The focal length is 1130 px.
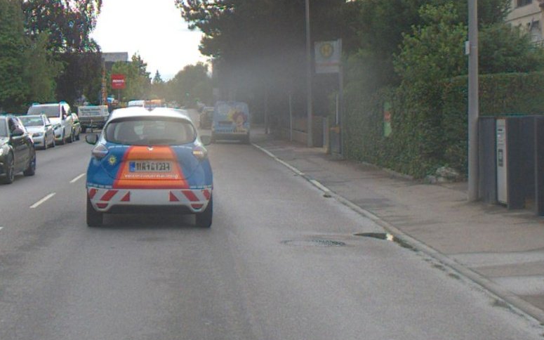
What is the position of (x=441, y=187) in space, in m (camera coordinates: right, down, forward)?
(3.11, 0.29, 21.29)

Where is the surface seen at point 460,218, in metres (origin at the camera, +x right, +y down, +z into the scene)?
(2.64, 0.63, 16.31)

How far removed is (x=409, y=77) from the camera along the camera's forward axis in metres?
24.8

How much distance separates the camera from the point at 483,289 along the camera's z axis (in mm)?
10239

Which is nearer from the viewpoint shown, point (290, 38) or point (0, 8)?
point (290, 38)

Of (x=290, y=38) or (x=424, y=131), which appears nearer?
(x=424, y=131)

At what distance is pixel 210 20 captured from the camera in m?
56.7

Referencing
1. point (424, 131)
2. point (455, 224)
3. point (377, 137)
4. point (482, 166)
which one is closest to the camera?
point (455, 224)

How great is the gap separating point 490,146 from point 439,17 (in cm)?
581

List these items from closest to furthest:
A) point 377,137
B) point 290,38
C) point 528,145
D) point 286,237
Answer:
1. point 286,237
2. point 528,145
3. point 377,137
4. point 290,38

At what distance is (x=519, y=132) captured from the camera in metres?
17.2

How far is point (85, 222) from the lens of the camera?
597 inches

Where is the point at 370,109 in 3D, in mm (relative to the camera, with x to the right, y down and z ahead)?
(2574, -1498, 29951)

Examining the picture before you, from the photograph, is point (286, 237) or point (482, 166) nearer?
point (286, 237)

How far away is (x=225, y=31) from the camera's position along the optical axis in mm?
54722

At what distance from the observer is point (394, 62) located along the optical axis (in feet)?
89.5

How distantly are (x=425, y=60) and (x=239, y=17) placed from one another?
107ft

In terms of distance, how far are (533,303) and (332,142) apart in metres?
29.8

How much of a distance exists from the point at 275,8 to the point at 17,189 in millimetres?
32444

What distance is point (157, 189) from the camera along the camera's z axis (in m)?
14.2

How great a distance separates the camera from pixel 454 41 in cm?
2358

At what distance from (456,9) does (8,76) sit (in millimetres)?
41510

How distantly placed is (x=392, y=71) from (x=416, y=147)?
180 inches
